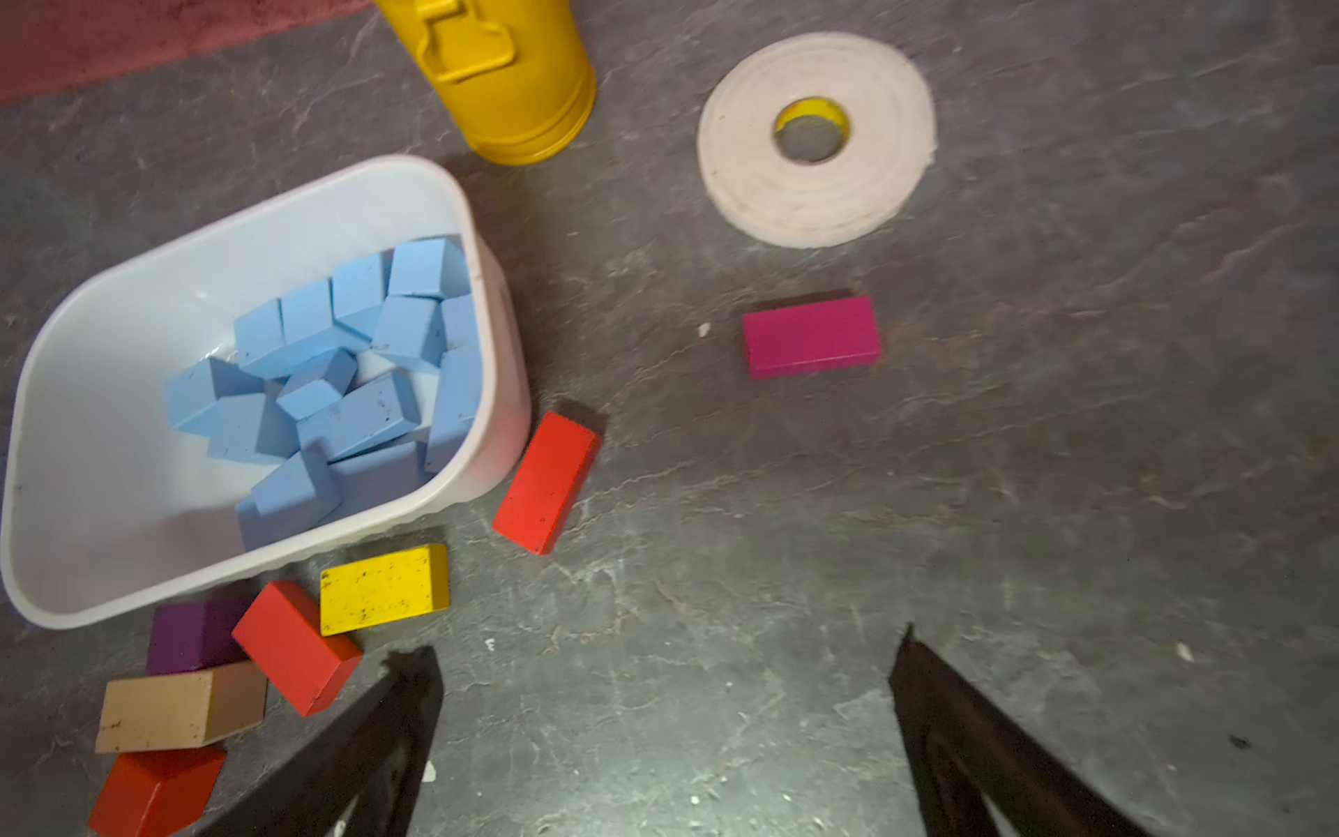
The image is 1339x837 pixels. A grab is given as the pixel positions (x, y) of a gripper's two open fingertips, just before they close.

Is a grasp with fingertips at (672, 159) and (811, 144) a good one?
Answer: Yes

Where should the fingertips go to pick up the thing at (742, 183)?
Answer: [[808, 149], [952, 162]]

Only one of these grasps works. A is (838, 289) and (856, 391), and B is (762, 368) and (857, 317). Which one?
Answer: A

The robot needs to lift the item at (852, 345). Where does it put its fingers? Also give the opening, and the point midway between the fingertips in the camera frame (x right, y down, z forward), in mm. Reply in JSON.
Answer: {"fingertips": [[799, 294], [815, 394]], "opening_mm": 50, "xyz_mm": [73, -31, 234]}

